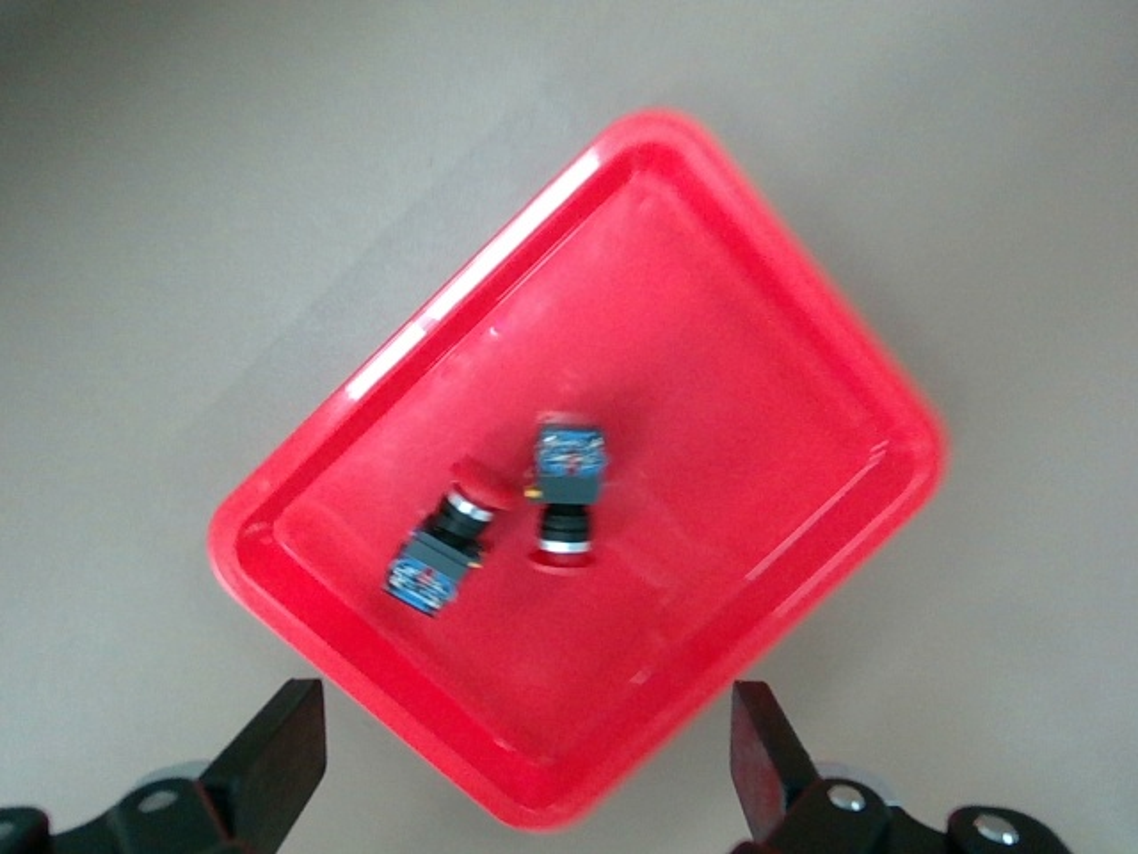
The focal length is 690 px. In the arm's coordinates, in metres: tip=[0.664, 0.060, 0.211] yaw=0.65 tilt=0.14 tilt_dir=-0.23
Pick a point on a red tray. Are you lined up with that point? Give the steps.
Red tray: pixel (712, 338)
Going straight down, the gripper lands at: (520, 471)
Offset right in the picture ≈ 0.108 m
Offset up in the picture ≈ 0.069 m
Picture right, in the arm's axes = (cos(yaw), sin(yaw)) = (cos(0.65), sin(0.65)) = (0.796, 0.605)
Picture up, in the arm's axes = (-sin(yaw), cos(yaw)) = (-0.605, 0.796)
Move = offset right × picture right + offset up × picture up = 0.108 × (0.796, 0.605) + 0.069 × (-0.605, 0.796) = (0.044, 0.120) m
New position = tip + move = (0.664, 0.060) + (0.044, 0.120) = (0.708, 0.180) m
Distance to move = √(0.044² + 0.120²) = 0.128 m
Lined up (within 0.02 m)? 0.128 ≥ 0.02, so no
